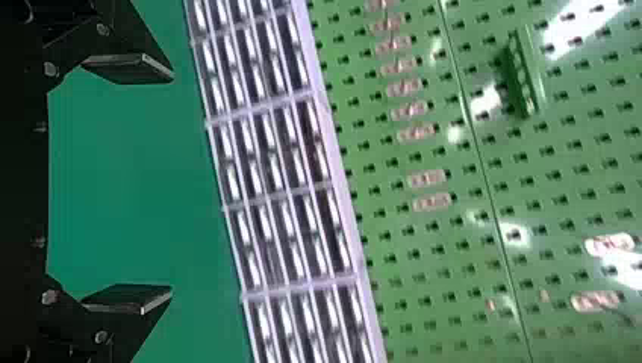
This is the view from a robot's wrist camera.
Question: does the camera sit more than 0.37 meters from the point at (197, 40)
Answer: yes

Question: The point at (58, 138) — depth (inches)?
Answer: I'd say 14.1 inches.

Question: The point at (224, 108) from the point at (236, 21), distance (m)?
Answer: It comes to 0.167 meters.

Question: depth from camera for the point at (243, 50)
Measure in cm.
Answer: I'd estimate 60.9 centimeters.

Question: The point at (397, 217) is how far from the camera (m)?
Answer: Estimated at 0.697 meters.

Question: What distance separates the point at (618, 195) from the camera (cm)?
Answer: Depth: 61.5 centimeters.

